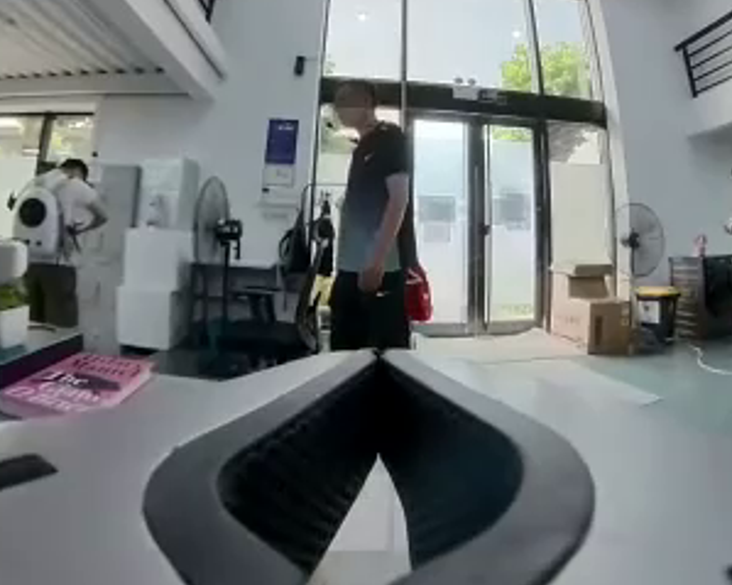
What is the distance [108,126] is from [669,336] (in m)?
5.188

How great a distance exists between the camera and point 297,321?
6.480 ft

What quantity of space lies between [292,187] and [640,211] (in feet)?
10.410

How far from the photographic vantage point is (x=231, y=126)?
108.76 inches

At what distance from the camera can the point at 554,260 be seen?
3.289 meters

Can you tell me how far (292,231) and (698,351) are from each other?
134.43 inches

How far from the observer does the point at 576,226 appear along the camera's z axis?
128.50 inches

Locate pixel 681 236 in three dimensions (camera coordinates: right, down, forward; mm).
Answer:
(3208, -359, 3064)

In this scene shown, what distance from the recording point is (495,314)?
337.1cm

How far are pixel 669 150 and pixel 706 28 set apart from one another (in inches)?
55.88

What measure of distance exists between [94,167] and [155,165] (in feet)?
1.730

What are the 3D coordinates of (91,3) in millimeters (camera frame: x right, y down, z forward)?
(-1737, -1596, 1485)

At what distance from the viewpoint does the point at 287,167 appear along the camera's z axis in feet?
9.388

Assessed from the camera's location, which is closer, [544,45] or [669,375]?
[669,375]

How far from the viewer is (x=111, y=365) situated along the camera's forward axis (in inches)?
23.08

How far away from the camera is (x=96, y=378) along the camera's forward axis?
20.74 inches

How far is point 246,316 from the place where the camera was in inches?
110.19

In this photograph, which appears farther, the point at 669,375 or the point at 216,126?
the point at 216,126

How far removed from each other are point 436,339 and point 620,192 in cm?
227.1

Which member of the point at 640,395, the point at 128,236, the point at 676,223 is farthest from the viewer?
the point at 676,223

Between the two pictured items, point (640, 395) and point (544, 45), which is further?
point (544, 45)

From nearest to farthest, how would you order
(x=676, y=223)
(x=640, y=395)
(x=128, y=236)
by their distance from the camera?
1. (x=640, y=395)
2. (x=128, y=236)
3. (x=676, y=223)

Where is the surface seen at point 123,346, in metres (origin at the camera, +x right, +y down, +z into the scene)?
(-1.806, 0.492, 2.630)
